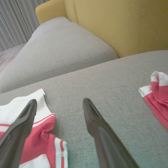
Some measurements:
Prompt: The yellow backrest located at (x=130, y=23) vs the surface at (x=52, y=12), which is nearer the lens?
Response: the yellow backrest located at (x=130, y=23)

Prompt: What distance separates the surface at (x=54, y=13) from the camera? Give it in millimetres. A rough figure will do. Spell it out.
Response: two thousand two hundred seventy-five millimetres

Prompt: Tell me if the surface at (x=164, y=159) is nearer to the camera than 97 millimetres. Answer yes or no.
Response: no

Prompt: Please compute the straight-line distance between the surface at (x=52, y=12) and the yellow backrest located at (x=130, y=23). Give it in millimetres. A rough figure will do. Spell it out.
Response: two thousand three hundred eleven millimetres

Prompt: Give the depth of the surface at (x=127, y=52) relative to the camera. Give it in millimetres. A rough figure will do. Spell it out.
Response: five hundred five millimetres

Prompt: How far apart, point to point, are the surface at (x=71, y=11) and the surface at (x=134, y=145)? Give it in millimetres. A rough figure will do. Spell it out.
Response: one thousand eight hundred fifty-four millimetres

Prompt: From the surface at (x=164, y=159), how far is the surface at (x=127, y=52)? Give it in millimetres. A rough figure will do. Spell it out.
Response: four hundred thirty-seven millimetres

